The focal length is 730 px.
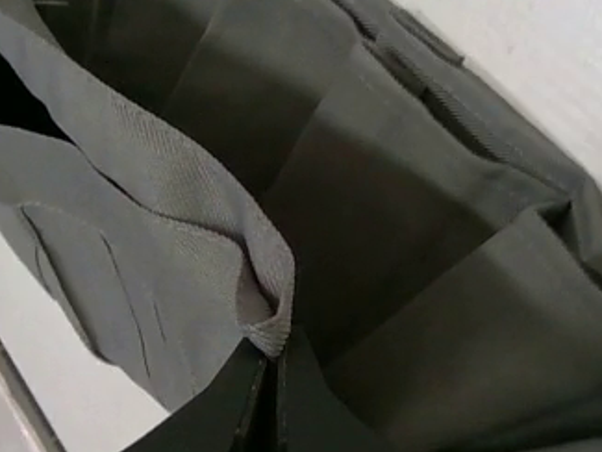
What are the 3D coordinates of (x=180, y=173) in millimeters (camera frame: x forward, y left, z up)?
(172, 28, 12)

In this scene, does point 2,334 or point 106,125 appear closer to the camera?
point 106,125

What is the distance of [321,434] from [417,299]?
0.423ft

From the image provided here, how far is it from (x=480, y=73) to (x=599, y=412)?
94 mm

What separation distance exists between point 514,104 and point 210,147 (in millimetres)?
122

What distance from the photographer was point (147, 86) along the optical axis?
0.980ft

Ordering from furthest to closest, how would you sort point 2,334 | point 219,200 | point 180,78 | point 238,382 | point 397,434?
point 2,334 → point 180,78 → point 397,434 → point 219,200 → point 238,382

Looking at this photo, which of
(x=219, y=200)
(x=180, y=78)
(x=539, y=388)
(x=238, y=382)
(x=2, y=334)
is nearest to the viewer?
(x=238, y=382)

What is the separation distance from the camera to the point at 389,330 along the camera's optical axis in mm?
222

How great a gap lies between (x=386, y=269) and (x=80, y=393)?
0.315m

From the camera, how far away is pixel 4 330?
55.8cm

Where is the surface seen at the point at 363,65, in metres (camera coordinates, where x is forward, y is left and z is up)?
(0.215, -0.019, 0.047)

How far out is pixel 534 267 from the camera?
184 mm

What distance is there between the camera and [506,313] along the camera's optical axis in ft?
0.628

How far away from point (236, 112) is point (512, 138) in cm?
10.8

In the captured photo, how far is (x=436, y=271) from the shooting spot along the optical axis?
211mm

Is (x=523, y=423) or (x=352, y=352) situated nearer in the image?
(x=523, y=423)

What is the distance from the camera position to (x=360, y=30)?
22.0cm

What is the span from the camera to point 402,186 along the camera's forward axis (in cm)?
21.4

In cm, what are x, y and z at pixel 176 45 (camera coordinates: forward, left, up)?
(28.3, 4.8, 6.9)

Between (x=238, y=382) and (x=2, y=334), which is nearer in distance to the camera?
(x=238, y=382)

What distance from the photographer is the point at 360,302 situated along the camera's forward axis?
0.773 ft

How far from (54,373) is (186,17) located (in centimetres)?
31.3
